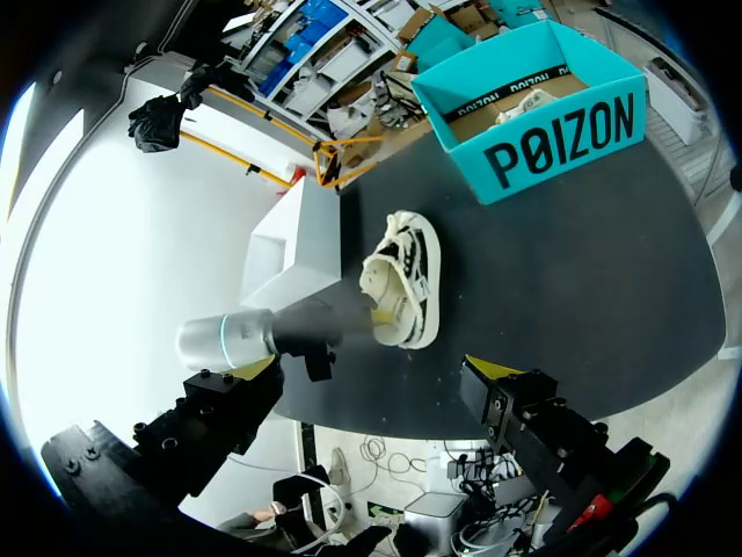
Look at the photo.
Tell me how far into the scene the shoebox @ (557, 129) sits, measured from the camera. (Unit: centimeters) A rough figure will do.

around 22 cm

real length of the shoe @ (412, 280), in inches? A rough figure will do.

around 9 in

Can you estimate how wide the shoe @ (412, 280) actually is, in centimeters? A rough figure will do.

around 14 cm

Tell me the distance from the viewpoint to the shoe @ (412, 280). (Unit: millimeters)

around 380 mm

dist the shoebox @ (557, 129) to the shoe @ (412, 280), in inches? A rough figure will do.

around 13 in

